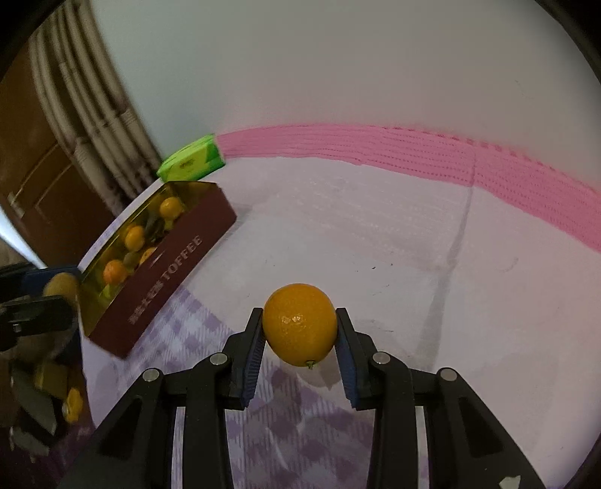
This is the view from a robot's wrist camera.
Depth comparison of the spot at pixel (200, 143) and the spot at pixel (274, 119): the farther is the spot at pixel (274, 119).
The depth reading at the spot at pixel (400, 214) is 20.5 centimeters.
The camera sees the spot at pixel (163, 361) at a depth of 16.7 centimeters.
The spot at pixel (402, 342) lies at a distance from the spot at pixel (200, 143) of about 46.3 centimeters.
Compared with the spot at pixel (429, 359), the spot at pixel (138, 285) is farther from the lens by 7.3 centimeters.
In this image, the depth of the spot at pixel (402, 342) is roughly 13.2 centimeters.
